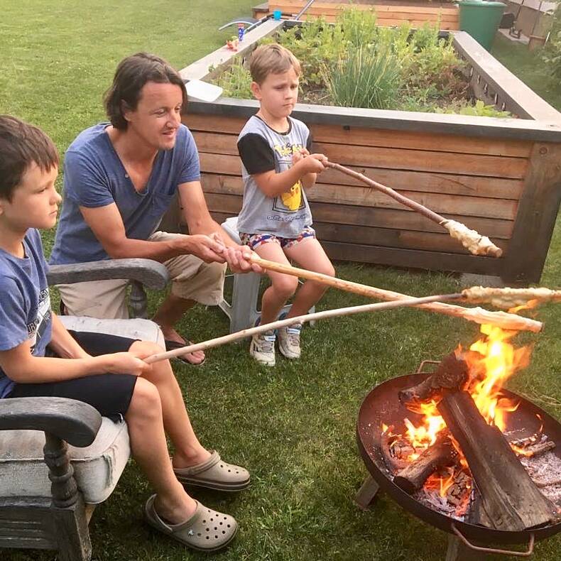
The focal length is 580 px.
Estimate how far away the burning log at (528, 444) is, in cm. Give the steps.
Edges: (509, 443), (555, 443)
Real size: about 16.9 cm
Size in the image = 555 - 509 = 46 px
Distance from the camera = focal length * real size / size in the image = 580 * 16.9 / 46 = 213.1 cm
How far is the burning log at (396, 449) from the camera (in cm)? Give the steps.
Edges: (382, 425), (409, 463)
Real size: about 17.3 cm
Size in the image = sqrt((409 - 382)^2 + (463 - 425)^2) = 47 px
Distance from the camera = focal length * real size / size in the image = 580 * 17.3 / 47 = 213.5 cm
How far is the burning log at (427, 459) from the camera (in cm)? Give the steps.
Edges: (398, 487), (451, 438)
Real size: about 24.4 cm
Size in the image = sqrt((451 - 398)^2 + (487 - 438)^2) = 72 px
Distance from the camera = focal length * real size / size in the image = 580 * 24.4 / 72 = 196.6 cm
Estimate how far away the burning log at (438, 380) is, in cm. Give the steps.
Edges: (405, 402), (461, 358)
Real size: about 25.9 cm
Size in the image = sqrt((461 - 405)^2 + (402 - 358)^2) = 71 px
Distance from the camera = focal length * real size / size in the image = 580 * 25.9 / 71 = 211.6 cm
